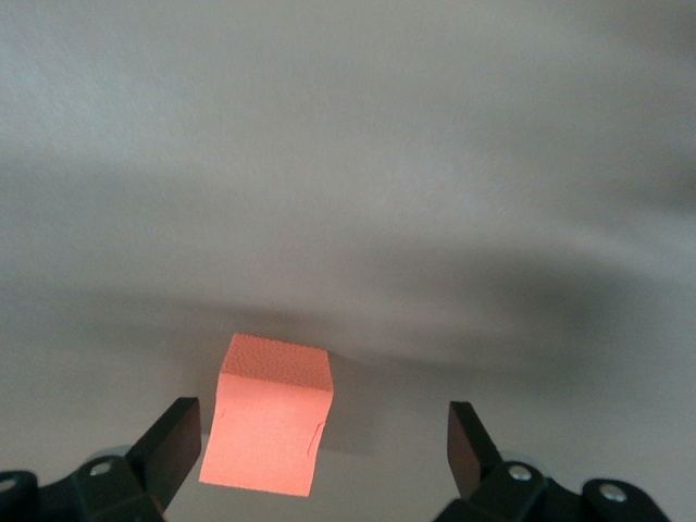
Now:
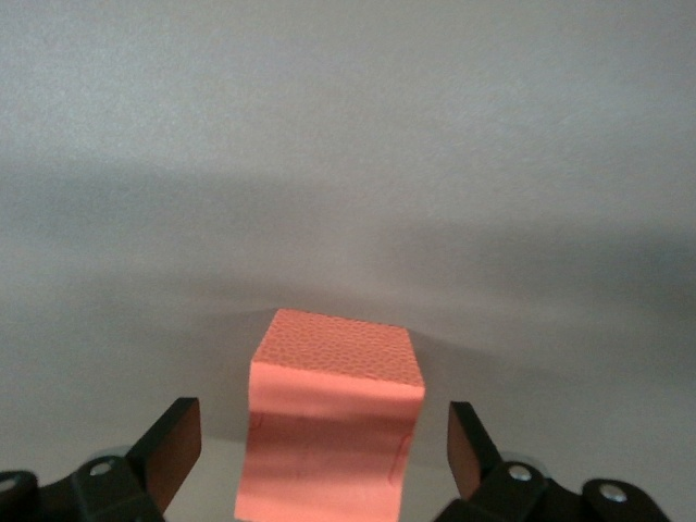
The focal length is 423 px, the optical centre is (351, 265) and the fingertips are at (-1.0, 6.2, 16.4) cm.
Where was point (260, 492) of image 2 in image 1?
[219, 464]
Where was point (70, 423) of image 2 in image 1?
[54, 418]
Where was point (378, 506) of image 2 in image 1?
[299, 473]
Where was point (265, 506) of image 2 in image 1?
[222, 474]
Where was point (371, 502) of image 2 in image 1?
[294, 471]
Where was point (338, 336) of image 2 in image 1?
[277, 355]
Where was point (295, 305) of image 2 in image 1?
[246, 330]
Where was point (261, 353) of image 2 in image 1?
[225, 367]
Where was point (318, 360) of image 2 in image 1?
[264, 372]
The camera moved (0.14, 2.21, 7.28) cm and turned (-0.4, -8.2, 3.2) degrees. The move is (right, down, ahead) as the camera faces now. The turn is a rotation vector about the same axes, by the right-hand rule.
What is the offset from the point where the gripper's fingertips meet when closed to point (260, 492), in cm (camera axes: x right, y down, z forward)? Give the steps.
Same point in image 1: (219, 464)
Lens distortion: small
With the camera's turn undone = (219, 464) rotated by (0.4, 8.2, -3.2) degrees = (294, 459)
Shift in x = 294 - 260 = 34 px
Pixels from centre = 294 - 351 = -57 px
Depth = (focal length * move right - pixels from centre * move ahead) / shift = (423 * 0.14 - (-57) * 7.28) / 34 = (59.22 - (-414.96)) / 34 = 474.18 / 34 = 13.9 cm
Right of the camera = (x - centre x) * depth / focal length = (260 - 351) * 13.9 / 423 = -3.0 cm
Down from the camera = (y - centre y) * depth / focal length = (492 - 265) * 13.9 / 423 = 7.5 cm
From the fingertips = (right, down, depth) - fingertips = (-3.0, 7.5, 13.9) - (-1.0, 6.2, 16.4) = (-2.0, 1.3, -2.5) cm
Between the fingers? maybe
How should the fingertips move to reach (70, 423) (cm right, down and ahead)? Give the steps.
Same point in image 1: (54, 418)
Lens distortion: small
With the camera's turn undone = (54, 418) rotated by (0.4, 8.2, -3.2) degrees = (145, 416)
Shift in x = 145 - 70 = 75 px
Pixels from centre = 145 - 351 = -206 px
Depth = (focal length * move right - pixels from centre * move ahead) / shift = (423 * 0.14 - (-206) * 7.28) / 75 = (59.22 - (-1499.68)) / 75 = 1558.9 / 75 = 20.8 cm
Right of the camera ≈ -14.0 cm
Down from the camera ≈ 7.9 cm
From the fingertips = (right, down, depth) - fingertips = (-14.0, 7.9, 20.8) - (-1.0, 6.2, 16.4) = (-13.0, 1.7, 4.4) cm
Between the fingers? no
